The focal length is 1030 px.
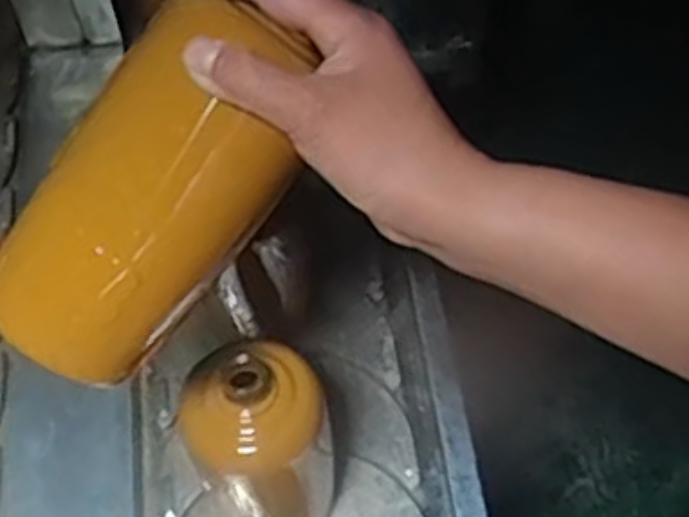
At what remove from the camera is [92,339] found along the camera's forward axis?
41.9 centimetres

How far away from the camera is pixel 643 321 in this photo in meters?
0.381

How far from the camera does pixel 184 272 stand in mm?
420

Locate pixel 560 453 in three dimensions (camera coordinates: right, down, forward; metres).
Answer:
(0.286, 0.258, 1.355)

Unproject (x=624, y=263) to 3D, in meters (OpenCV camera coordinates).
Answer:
(0.103, 0.002, 0.374)

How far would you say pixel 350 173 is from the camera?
0.389 meters

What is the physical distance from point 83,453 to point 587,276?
17.58 inches

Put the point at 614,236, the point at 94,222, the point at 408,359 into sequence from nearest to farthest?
the point at 614,236 → the point at 94,222 → the point at 408,359

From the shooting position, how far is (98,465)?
707mm

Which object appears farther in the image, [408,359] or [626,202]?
[408,359]

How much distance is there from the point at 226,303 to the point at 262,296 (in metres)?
0.028

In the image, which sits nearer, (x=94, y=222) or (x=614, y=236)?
(x=614, y=236)

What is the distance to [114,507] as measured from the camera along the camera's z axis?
2.269ft

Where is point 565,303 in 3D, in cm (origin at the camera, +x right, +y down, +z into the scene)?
(8.5, 1.7, 39.2)

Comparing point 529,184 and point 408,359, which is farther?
point 408,359

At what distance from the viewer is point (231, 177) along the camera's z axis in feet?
1.331

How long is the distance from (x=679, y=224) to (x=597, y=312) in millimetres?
45

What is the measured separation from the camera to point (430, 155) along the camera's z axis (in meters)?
0.386

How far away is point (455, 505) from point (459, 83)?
0.470 m

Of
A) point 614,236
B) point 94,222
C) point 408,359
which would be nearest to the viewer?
point 614,236

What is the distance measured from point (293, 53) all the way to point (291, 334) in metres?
0.360

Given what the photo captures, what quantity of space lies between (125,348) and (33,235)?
5.8 cm

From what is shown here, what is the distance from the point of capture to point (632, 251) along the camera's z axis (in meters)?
0.372
